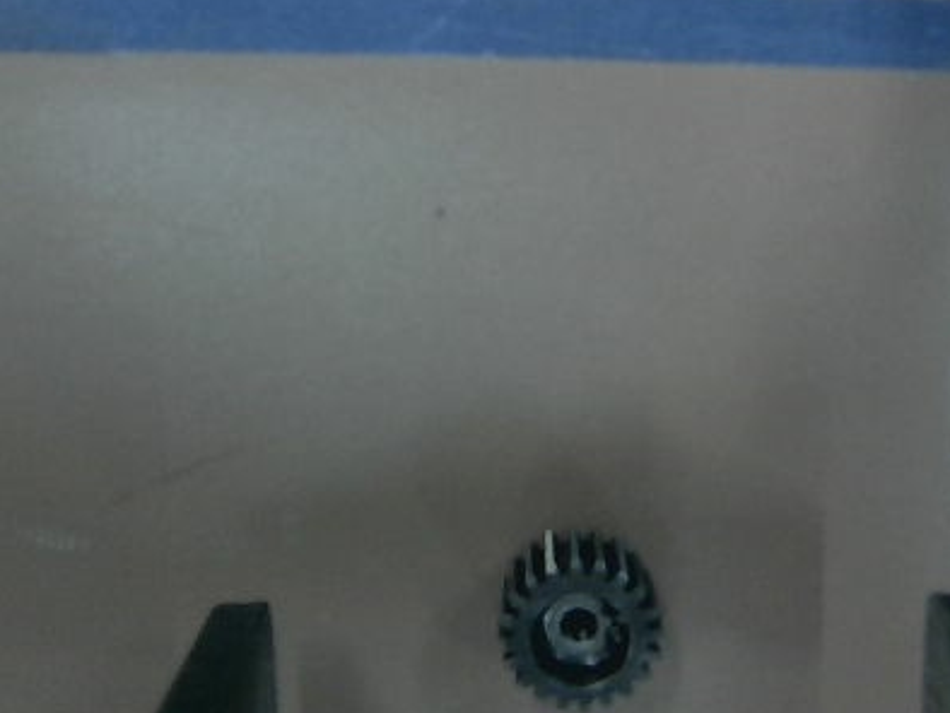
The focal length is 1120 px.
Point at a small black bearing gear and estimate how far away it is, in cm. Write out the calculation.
Position in the image: (577, 608)
Opposite edges: (575, 704), (585, 533)
Span in the image = sqrt((585 - 575)^2 + (704 - 533)^2) = 171 px
Real span ≈ 2.2 cm
Distance from the camera = focal length * real span / span in the image = 1120 * 2.2 / 171 = 14.4 cm
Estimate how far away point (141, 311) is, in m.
0.15
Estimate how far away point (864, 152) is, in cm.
14.7
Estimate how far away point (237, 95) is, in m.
0.15
